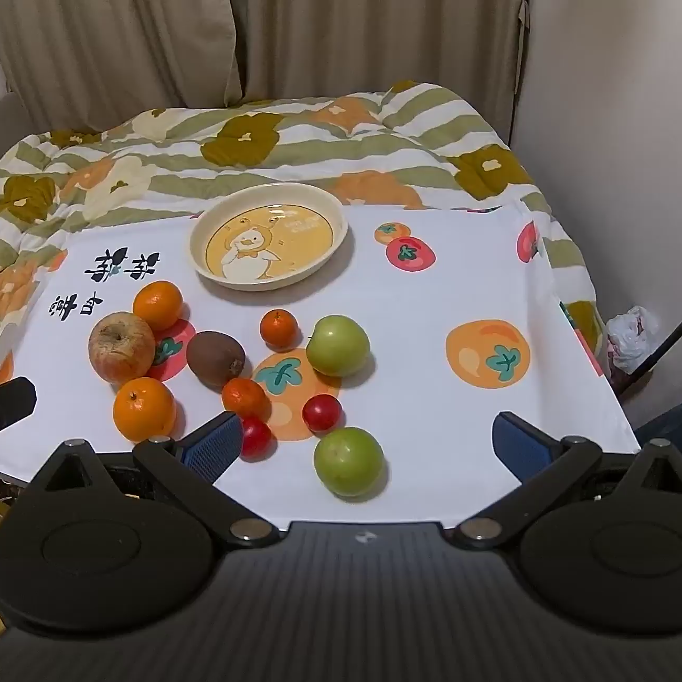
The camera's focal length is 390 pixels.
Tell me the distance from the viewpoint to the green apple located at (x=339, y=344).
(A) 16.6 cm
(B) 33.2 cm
B
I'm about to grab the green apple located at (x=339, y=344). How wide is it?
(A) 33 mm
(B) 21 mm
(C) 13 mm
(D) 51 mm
D
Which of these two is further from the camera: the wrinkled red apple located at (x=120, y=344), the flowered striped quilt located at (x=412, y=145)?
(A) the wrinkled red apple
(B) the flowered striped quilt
B
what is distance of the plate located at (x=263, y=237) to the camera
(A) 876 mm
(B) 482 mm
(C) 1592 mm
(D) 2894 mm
B
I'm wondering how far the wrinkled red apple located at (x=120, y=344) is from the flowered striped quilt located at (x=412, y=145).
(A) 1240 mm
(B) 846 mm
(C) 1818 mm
B
